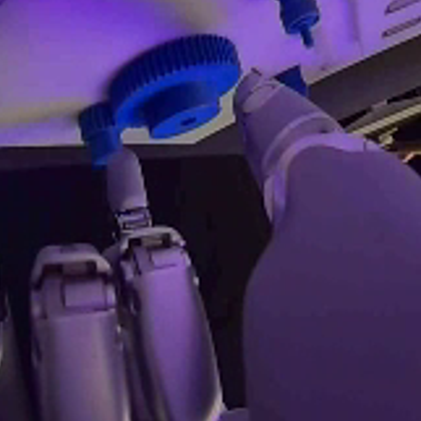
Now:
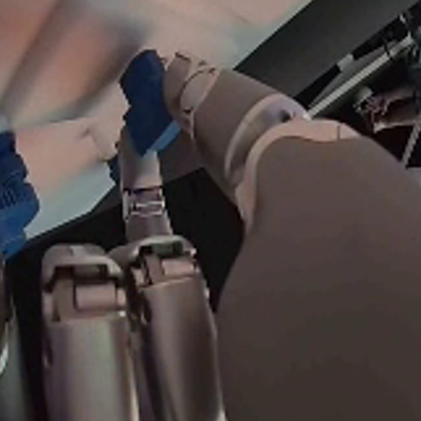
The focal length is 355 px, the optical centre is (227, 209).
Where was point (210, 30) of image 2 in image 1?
out of view
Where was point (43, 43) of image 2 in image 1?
out of view
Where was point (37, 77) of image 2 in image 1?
out of view
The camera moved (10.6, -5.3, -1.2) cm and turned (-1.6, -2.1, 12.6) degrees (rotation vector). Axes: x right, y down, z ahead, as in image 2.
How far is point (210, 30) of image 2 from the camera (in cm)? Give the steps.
Same point in image 1: out of view, so can't triangulate
Estimated depth ≈ 15.6 cm
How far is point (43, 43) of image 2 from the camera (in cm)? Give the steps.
Same point in image 1: out of view, so can't triangulate
Estimated depth ≈ 9.5 cm
